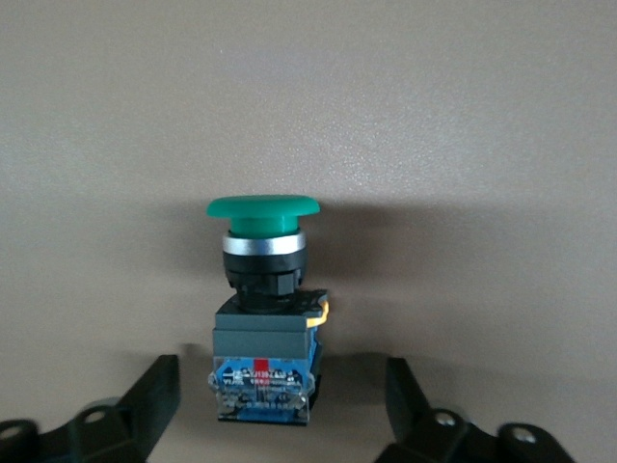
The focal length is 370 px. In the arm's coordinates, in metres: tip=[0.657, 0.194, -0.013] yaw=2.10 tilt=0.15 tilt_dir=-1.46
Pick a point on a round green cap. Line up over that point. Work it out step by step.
Round green cap: pixel (260, 216)
Going straight down, the gripper lands at: (286, 368)
Error right in the image ≈ 0.001 m
Error up in the image ≈ 0.067 m
Image right, in the arm's axes = (cos(yaw), sin(yaw)) = (cos(2.10), sin(2.10)) = (-0.505, 0.863)
Image up, in the arm's axes = (-sin(yaw), cos(yaw)) = (-0.863, -0.505)
Move = error right × image right + error up × image up = 0.001 × (-0.505, 0.863) + 0.067 × (-0.863, -0.505) = (-0.058, -0.033) m
Goal = tip + move = (0.657, 0.194) + (-0.058, -0.033) = (0.599, 0.161) m
Length of the move = √((-0.058)² + (-0.033)²) = 0.067 m
Lined up to begin with (within 0.02 m)? 0.067 ≥ 0.02, so no
